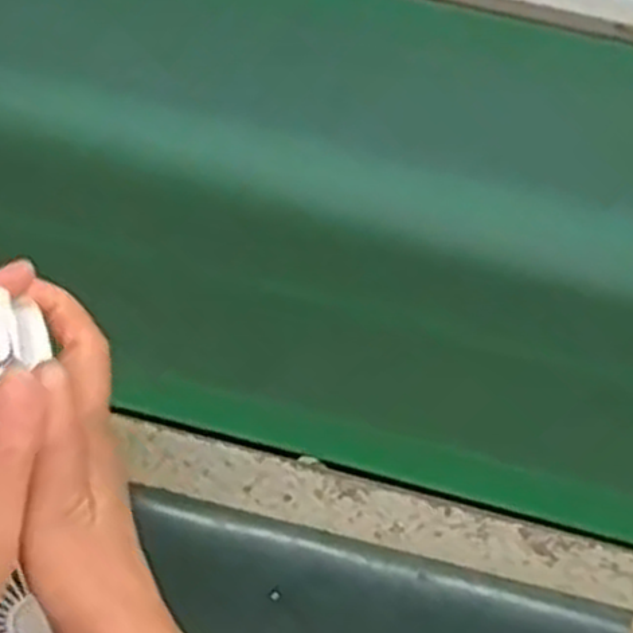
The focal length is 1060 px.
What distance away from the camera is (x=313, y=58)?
0.746 m

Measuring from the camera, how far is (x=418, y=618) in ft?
1.742

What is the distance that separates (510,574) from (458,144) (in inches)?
12.48

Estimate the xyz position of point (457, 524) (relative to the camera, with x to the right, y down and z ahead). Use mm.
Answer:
(73, 110, 562)

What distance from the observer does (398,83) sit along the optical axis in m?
0.748

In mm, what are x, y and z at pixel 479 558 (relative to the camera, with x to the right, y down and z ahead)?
(83, 125, 552)

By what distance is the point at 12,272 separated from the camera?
15.39 inches

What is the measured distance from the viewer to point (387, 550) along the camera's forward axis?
1.799 feet

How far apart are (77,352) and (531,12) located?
51.9 cm

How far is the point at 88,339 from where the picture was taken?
0.429m

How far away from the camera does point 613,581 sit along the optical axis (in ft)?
1.819

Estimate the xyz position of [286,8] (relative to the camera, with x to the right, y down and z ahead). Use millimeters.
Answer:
(-22, -208, 747)

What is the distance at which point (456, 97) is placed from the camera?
0.753m

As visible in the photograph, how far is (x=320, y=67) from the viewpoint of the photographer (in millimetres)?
746
